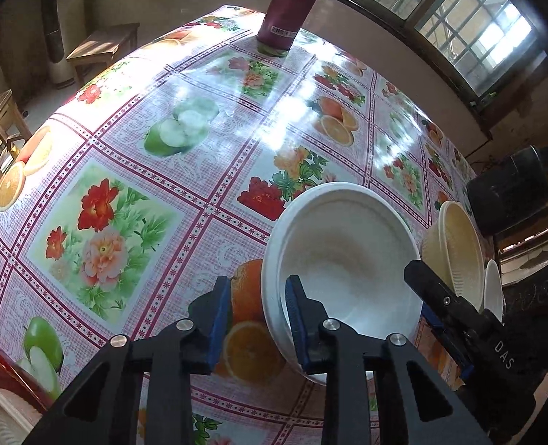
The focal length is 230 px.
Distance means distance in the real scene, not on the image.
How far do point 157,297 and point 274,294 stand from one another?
0.252 ft

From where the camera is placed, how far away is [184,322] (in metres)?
0.073

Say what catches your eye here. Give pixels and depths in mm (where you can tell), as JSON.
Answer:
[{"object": "small white bowl", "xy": [493, 287]}, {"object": "cream bowl", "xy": [454, 247]}, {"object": "maroon bottle", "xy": [286, 18]}, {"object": "flowered tablecloth", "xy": [129, 189], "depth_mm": 140}]

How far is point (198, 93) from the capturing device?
7.68 inches

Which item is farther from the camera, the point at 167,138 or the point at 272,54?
the point at 272,54

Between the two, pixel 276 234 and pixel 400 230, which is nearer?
pixel 276 234

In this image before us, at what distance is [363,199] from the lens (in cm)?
15.4

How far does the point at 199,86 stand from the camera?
200mm

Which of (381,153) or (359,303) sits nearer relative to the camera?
(359,303)

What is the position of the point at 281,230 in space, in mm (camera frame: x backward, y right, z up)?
(-120, 4, -4)

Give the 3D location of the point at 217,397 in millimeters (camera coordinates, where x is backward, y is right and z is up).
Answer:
(-112, -35, -116)

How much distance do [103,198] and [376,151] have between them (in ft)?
0.987

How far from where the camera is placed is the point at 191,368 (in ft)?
0.200

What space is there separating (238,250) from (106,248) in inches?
3.72

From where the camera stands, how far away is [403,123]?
34.6 cm

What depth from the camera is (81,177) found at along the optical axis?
125mm

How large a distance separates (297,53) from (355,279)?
14.25 inches

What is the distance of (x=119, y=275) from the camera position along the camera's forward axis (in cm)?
11.9
